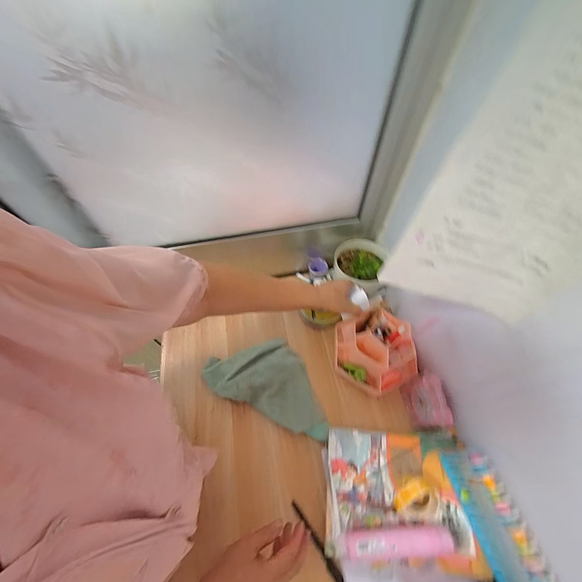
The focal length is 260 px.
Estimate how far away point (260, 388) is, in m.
0.556
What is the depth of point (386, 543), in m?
0.392
